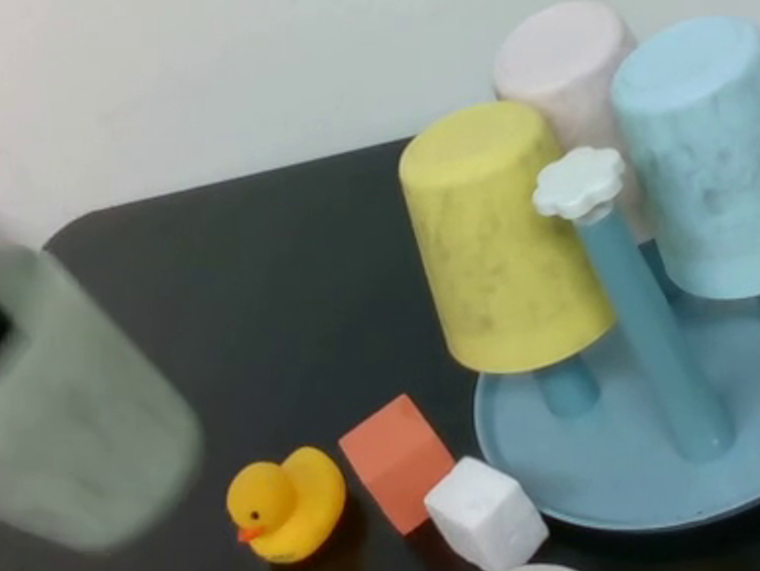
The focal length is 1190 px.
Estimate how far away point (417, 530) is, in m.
0.460
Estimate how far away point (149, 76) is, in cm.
75.9
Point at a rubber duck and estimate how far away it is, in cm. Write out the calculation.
Pixel: (287, 508)
Edges: (237, 526), (344, 490)
Apparent size = √((344 − 237)² + (526 − 490)²) = 113 px
True size ≈ 4.4 cm
Depth = focal length × true size / apparent size = 1190 × 4.4 / 113 = 46.3 cm
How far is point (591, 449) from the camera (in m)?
0.444
